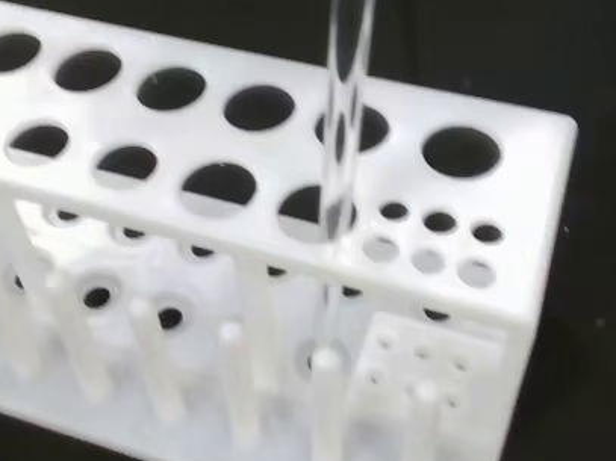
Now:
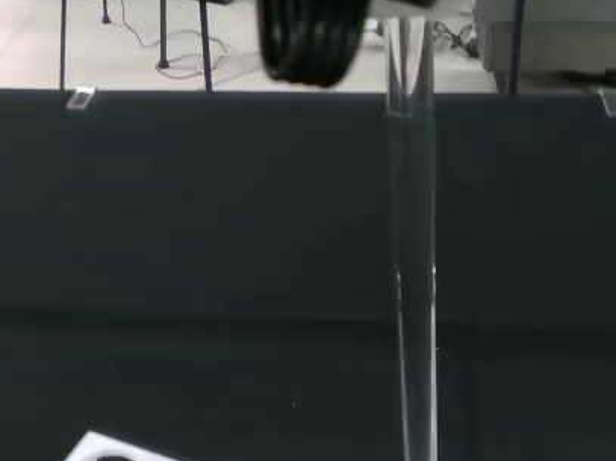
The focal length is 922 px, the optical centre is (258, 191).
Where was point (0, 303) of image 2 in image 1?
out of view
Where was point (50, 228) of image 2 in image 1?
out of view
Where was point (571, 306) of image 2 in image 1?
out of view
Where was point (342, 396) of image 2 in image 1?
out of view
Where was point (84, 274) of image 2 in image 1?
out of view
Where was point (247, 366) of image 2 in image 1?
out of view
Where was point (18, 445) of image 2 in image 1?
out of view
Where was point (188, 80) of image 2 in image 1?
out of view
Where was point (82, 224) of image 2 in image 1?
out of view
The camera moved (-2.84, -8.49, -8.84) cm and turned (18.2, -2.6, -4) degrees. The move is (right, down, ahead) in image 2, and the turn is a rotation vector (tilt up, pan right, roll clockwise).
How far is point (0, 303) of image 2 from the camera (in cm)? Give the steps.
In image 1: out of view, so can't triangulate
Estimated depth ≈ 64.3 cm
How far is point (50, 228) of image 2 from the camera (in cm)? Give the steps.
In image 1: out of view, so can't triangulate
Estimated depth ≈ 71.6 cm
